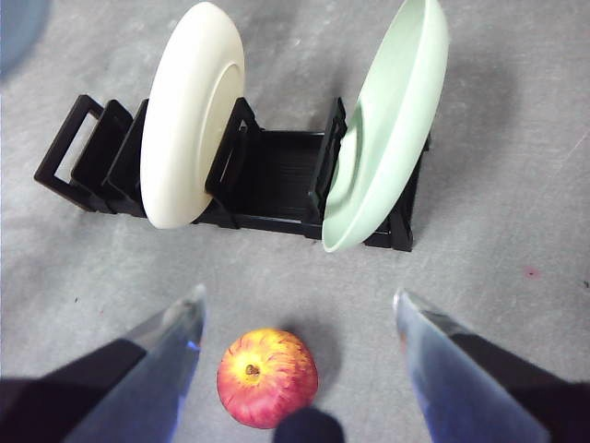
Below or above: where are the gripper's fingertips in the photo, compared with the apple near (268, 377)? In the photo, the gripper's fingertips are above the apple near (268, 377).
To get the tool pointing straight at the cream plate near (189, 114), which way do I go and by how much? Approximately 0.079 m left and 0.035 m up.
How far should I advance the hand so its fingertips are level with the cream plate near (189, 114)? 0.187 m.
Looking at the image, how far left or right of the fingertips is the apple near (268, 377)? Around 0.023 m left.
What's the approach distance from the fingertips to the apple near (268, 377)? The apple near (268, 377): 0.119 m.
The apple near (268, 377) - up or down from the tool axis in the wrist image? Down, as the camera sees it.
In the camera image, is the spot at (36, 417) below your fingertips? Yes.
